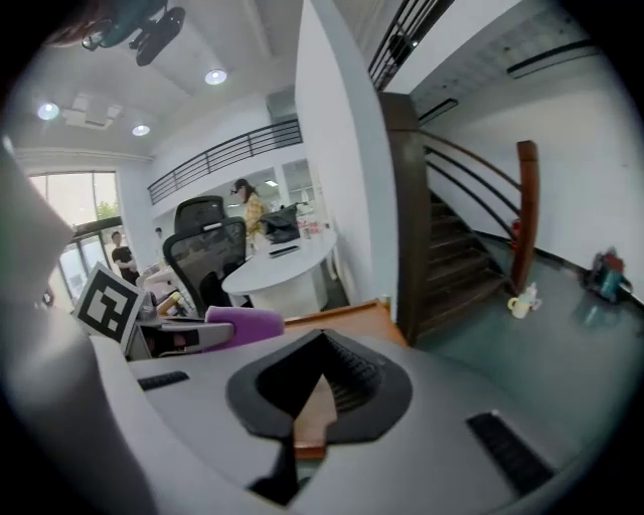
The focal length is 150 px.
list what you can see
A black mesh office chair, a white table, people, a staircase with a railing, a black-and-white marker board, something purple, ceiling lights and a balcony railing.
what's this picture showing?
A fisheye view of a bright, high-ceilinged indoor space with an office area and a few people on the left, a dark staircase on the right, and gripper hardware in the foreground.
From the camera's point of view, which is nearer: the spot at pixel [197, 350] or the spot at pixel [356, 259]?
spot at pixel [197, 350]
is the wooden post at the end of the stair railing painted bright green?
No, it's reddish-brown.
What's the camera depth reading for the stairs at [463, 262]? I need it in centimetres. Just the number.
104.3
